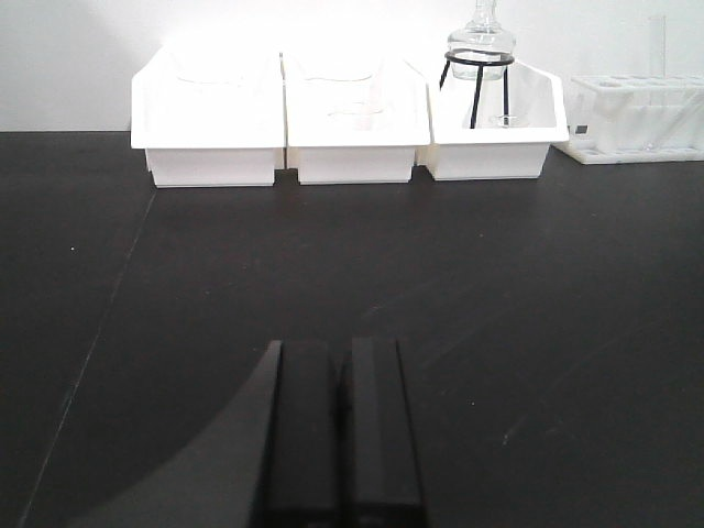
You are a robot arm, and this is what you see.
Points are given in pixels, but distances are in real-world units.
How far is point column 32, row 245 located from point column 196, row 377?

9.5 inches

Guess how far point column 284, row 67 is from the lens.

25.6 inches

I'm trying to tell which is farther from the camera, point column 620, row 452 or point column 691, row 135.

point column 691, row 135

What's the difference between how far point column 196, row 377 is and how far point column 202, row 472 is from the camera?

10.7 inches

distance camera point column 562, row 312

16.4 inches

Say whether point column 32, row 245 is located less than 10 inches from the camera that shot this. Reply YES or NO.

NO

